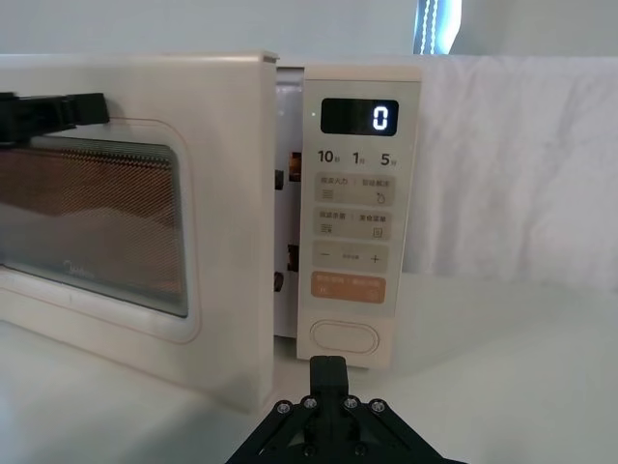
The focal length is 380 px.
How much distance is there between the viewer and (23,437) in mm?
261

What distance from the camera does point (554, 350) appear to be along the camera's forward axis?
37.9 cm

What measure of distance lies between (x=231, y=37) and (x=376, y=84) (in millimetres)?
614

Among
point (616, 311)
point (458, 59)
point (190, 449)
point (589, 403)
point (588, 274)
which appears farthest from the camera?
point (588, 274)

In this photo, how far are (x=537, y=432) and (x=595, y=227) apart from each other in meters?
0.411

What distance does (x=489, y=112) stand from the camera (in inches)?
21.49

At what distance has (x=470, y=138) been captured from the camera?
0.561 meters

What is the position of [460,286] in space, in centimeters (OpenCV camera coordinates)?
(20.1, 7.0, 50.4)

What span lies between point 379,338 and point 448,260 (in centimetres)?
35.6

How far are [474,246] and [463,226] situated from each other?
1.48 inches

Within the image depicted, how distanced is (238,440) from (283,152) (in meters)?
0.209

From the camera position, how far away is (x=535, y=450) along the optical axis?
268 millimetres

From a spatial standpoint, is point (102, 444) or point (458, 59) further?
point (458, 59)

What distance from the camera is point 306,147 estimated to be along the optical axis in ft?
0.901

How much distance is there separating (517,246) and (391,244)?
0.408m

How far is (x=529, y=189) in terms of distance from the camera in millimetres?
568

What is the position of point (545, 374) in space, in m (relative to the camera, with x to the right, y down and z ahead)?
(0.216, 0.129, 0.344)

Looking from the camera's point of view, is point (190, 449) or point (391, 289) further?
point (391, 289)

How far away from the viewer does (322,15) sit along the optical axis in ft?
2.350

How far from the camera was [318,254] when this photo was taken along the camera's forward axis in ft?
0.982

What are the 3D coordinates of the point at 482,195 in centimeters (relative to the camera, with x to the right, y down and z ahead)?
(26.8, -5.9, 58.3)

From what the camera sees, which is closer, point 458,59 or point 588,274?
point 458,59

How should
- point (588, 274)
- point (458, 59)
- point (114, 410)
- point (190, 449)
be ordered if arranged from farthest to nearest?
point (588, 274) → point (458, 59) → point (114, 410) → point (190, 449)
